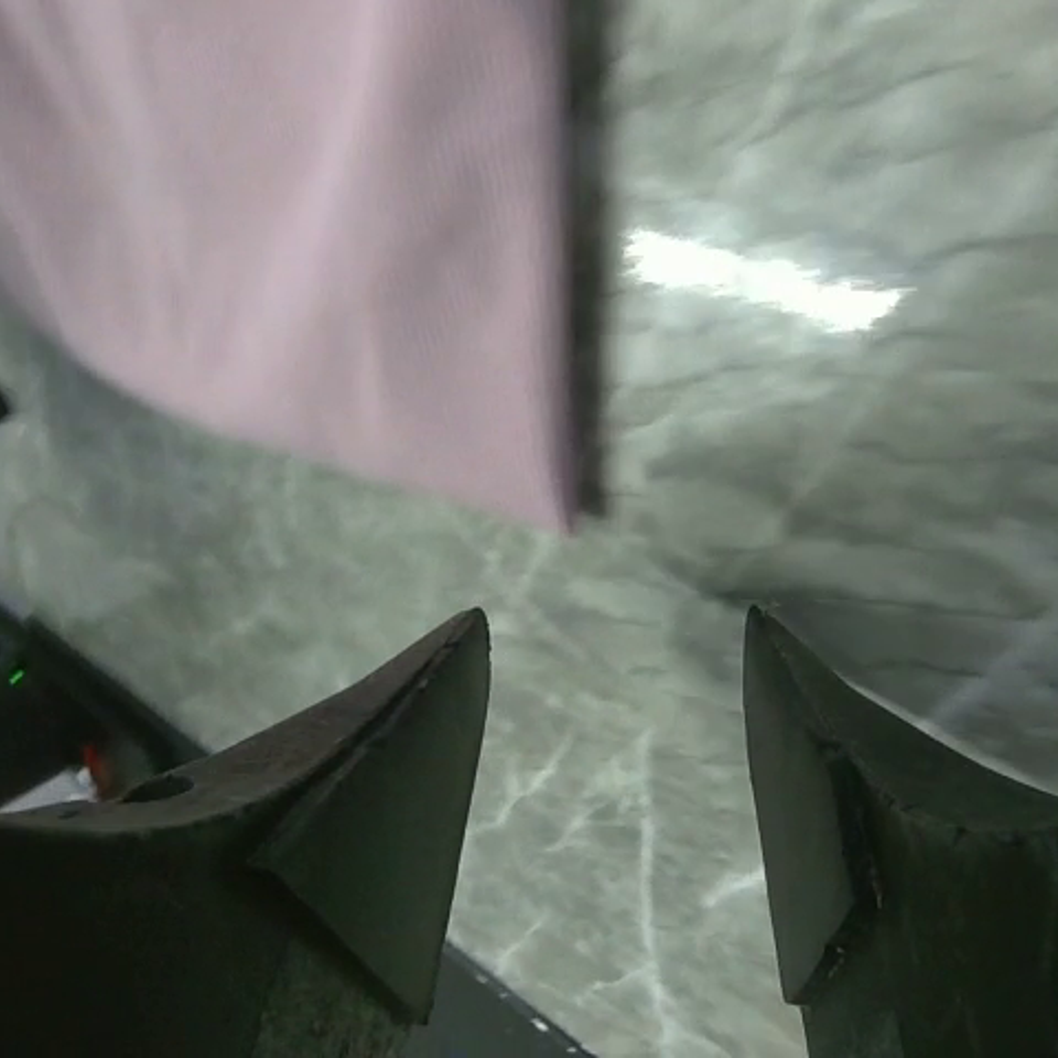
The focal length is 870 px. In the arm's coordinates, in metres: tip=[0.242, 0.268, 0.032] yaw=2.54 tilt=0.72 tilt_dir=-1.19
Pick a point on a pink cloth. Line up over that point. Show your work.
Pink cloth: pixel (276, 210)
Going straight down, the gripper lands at: (678, 582)
Error right in the image ~ -0.082 m
Error up in the image ~ 0.063 m
Image right, in the arm's axes = (cos(yaw), sin(yaw)) = (cos(2.54), sin(2.54)) = (-0.824, 0.566)
Image up, in the arm's axes = (-sin(yaw), cos(yaw)) = (-0.566, -0.824)
Move = error right * image right + error up * image up = -0.082 * (-0.824, 0.566) + 0.063 * (-0.566, -0.824) = (0.032, -0.098) m
New position = tip + move = (0.242, 0.268) + (0.032, -0.098) = (0.274, 0.170) m
Length of the move = sqrt(0.032**2 + (-0.098)**2) = 0.103 m
Lined up already (within 0.02 m)? 0.103 >= 0.02, so no
